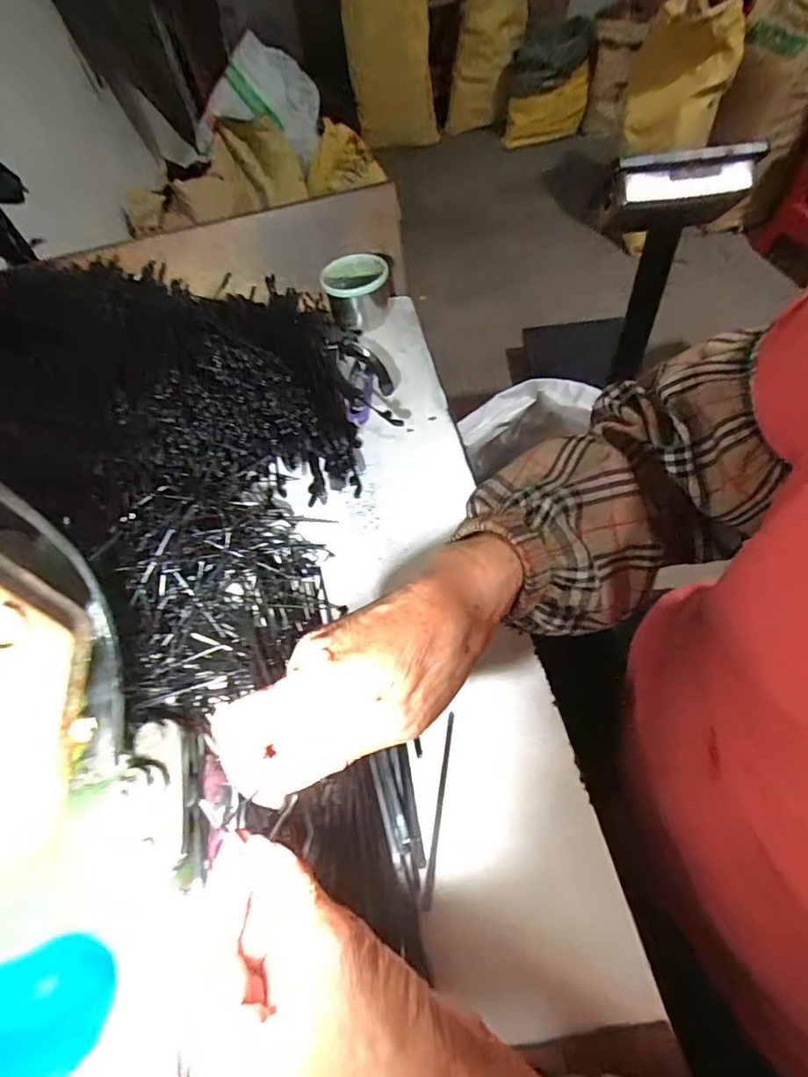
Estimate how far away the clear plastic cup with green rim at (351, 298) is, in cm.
54.2
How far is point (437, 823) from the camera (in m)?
0.285
